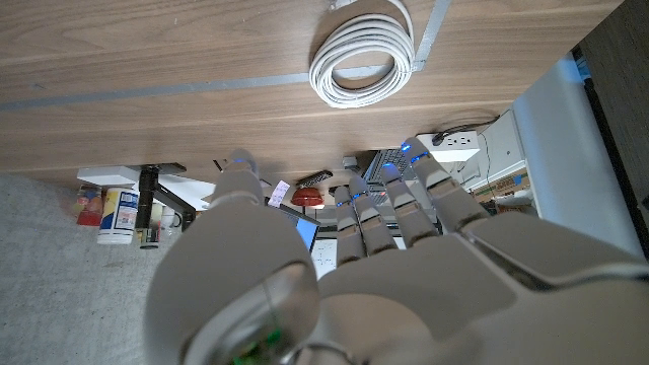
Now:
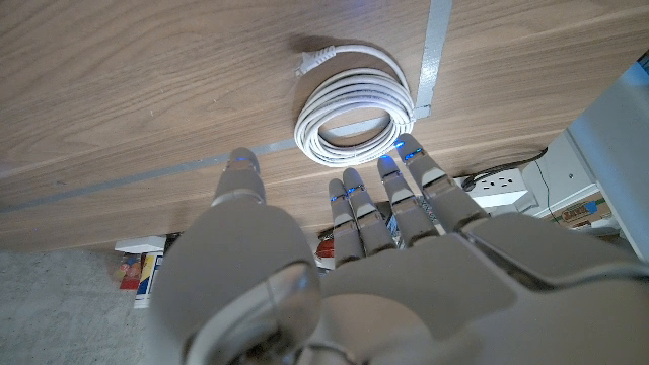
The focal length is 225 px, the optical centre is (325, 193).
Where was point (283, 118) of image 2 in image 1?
[301, 50]
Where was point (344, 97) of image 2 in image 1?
[364, 38]
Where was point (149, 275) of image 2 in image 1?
[113, 210]
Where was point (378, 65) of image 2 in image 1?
[395, 14]
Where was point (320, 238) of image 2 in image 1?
[298, 186]
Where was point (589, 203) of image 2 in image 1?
[516, 176]
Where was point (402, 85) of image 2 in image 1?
[409, 37]
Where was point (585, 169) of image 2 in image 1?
[519, 147]
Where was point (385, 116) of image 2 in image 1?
[389, 64]
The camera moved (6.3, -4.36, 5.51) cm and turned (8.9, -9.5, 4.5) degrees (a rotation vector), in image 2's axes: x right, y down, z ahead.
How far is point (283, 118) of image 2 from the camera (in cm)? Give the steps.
Same point in image 1: (301, 50)
Lens distortion: small, but non-square pixels can throw off triangulation
Depth ≈ 28.8 cm
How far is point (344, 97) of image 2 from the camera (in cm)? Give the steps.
Same point in image 1: (364, 38)
Lens distortion: small, but non-square pixels can throw off triangulation
Depth ≈ 23.2 cm
